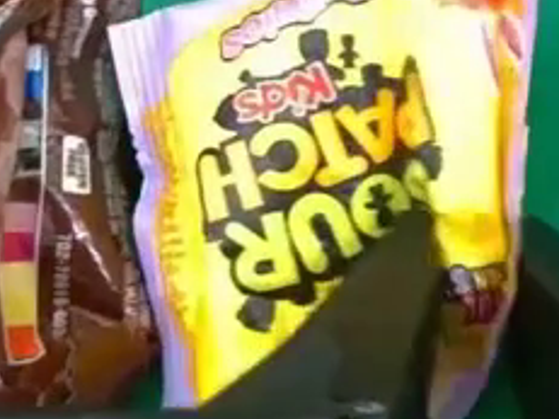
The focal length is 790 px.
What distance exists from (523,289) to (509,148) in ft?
0.057

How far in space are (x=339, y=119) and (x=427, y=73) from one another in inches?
0.49

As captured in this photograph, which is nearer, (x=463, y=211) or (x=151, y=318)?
(x=463, y=211)

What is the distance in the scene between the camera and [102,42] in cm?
12.7

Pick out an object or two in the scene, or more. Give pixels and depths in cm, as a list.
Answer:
- candy packet (323, 185): 9.7 cm

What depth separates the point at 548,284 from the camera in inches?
3.34

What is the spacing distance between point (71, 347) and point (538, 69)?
0.265 ft

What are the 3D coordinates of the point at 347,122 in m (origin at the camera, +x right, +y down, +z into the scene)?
(0.009, -0.011, 0.098)

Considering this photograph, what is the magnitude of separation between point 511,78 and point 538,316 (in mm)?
29

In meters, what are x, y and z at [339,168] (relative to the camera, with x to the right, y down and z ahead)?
(0.008, -0.005, 0.097)

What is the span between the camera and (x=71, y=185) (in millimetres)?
118

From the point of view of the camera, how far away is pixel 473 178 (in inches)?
3.54

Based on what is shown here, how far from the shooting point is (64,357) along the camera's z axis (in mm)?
113

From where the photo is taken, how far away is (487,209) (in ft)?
0.289

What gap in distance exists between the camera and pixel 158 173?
11.1cm

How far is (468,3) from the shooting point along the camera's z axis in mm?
95

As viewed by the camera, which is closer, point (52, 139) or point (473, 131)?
point (473, 131)
